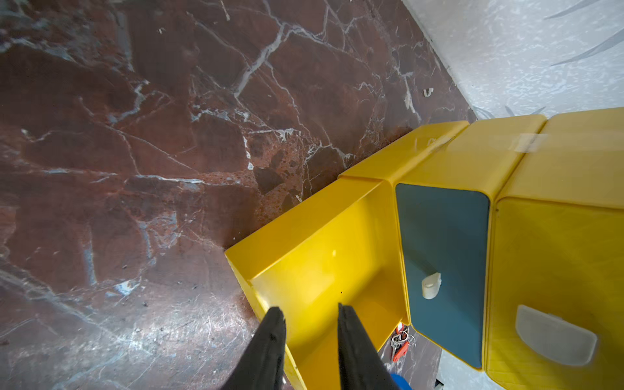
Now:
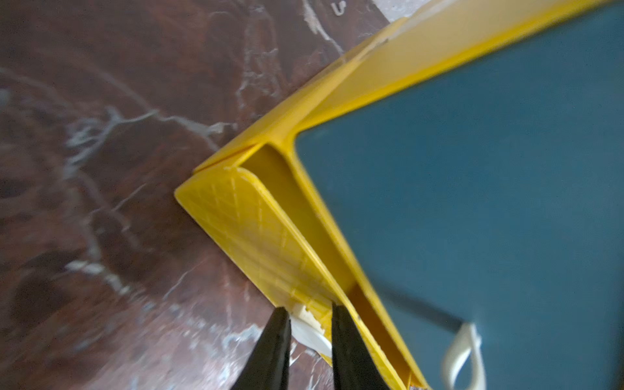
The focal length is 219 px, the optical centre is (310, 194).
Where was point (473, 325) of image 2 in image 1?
[439, 273]
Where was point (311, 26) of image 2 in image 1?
[406, 104]
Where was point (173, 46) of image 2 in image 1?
[344, 116]
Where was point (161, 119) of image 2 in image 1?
[331, 148]
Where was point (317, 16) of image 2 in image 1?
[411, 98]
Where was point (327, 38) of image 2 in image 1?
[413, 111]
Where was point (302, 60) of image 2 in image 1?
[395, 125]
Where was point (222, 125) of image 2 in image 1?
[350, 155]
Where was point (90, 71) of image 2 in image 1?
[319, 126]
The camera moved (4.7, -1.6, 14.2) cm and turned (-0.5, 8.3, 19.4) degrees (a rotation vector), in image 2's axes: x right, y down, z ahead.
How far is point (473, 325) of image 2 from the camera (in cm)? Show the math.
Same point in image 1: (439, 273)
Lens distortion: small, but non-square pixels can throw off triangulation
Depth ~ 7.9 cm
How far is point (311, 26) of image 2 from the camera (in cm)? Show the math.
Same point in image 1: (406, 104)
Lens distortion: small, but non-square pixels can throw off triangulation
Depth ~ 21.3 cm
